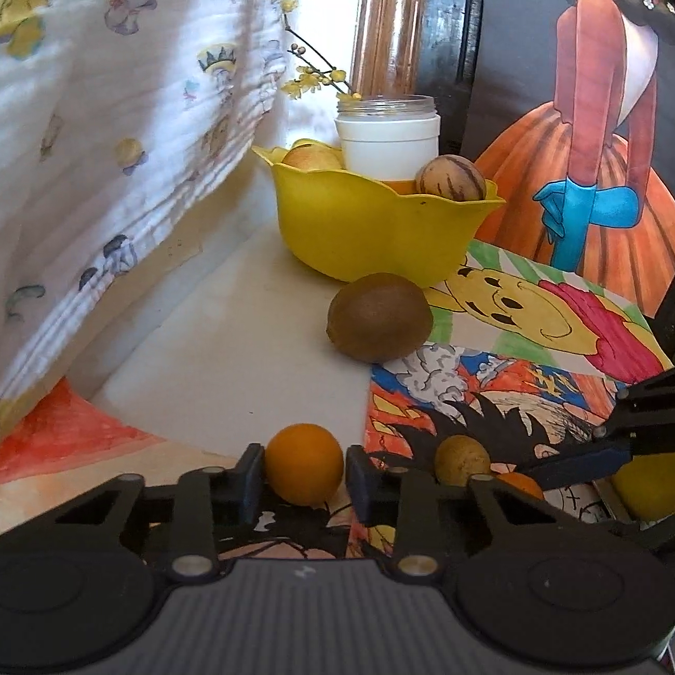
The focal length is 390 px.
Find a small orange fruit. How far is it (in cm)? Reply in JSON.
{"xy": [305, 470], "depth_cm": 13.8}
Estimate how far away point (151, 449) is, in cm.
16.6
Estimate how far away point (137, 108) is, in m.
0.134
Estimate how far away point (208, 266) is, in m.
0.296
